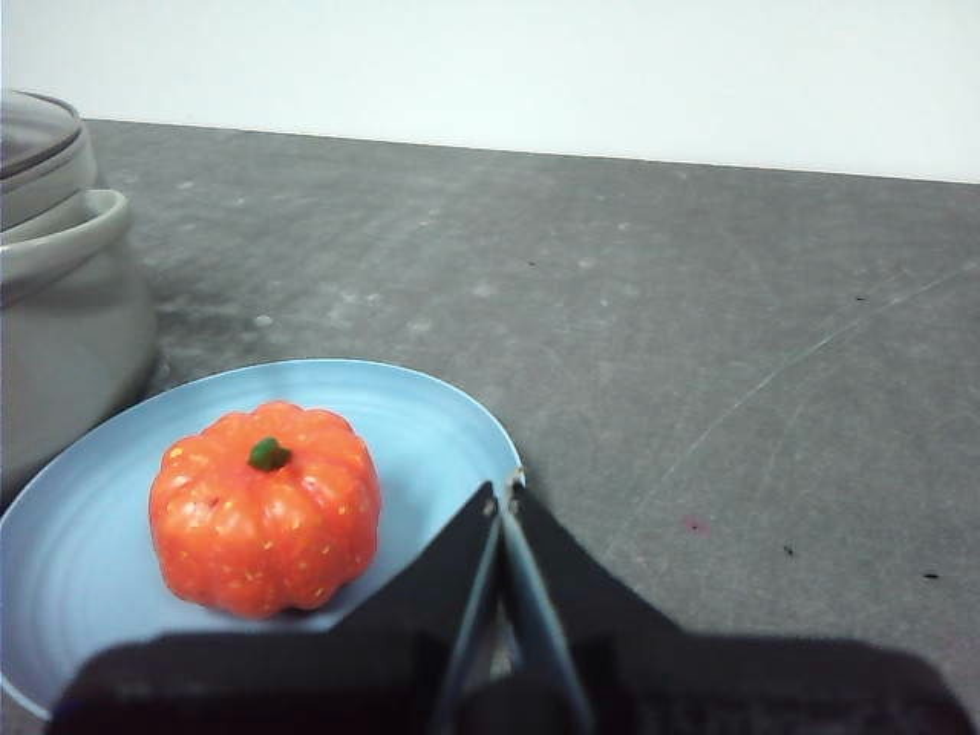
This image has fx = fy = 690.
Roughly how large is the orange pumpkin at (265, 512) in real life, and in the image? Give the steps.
Physical span ≈ 7.3 cm
Opposite edges: (247, 414), (283, 608)
Apparent span = √((283 - 247)² + (608 - 414)²) = 197 px
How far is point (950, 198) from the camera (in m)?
0.63
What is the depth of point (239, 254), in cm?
53.1
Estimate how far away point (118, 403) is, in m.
0.33
